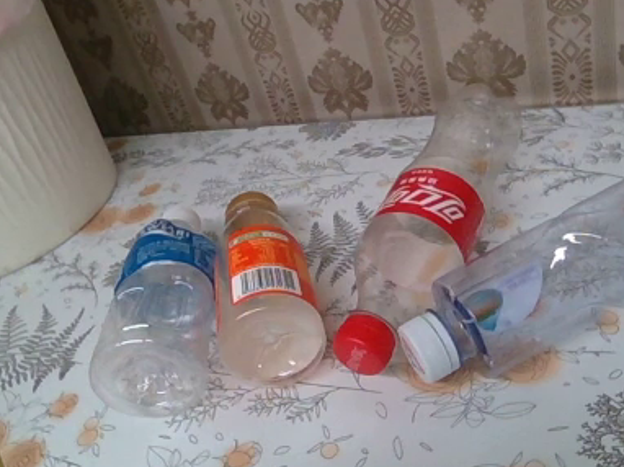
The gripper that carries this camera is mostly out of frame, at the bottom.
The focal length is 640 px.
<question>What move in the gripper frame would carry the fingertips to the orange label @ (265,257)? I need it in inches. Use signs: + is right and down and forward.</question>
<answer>(-1.0, 4.1, 9.9)</answer>
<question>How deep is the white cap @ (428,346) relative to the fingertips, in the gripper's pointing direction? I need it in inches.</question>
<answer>7.1</answer>
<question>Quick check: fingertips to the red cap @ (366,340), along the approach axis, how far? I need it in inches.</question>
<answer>7.5</answer>
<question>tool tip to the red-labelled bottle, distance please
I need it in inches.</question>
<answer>10.5</answer>
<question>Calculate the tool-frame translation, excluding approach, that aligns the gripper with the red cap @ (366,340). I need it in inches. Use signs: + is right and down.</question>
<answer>(1.1, 4.6)</answer>
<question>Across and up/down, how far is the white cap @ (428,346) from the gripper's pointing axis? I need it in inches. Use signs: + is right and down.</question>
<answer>(2.2, 4.5)</answer>
